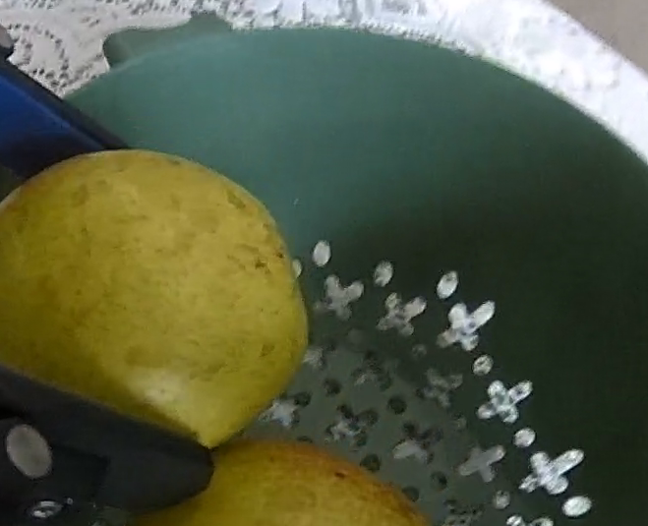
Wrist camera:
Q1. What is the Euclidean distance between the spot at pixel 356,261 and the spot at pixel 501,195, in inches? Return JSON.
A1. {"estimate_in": 2.2}

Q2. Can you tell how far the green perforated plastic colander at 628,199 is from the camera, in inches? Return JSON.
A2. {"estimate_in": 7.3}

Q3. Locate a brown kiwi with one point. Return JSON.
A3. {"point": null}

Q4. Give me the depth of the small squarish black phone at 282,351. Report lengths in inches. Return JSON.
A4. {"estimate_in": null}

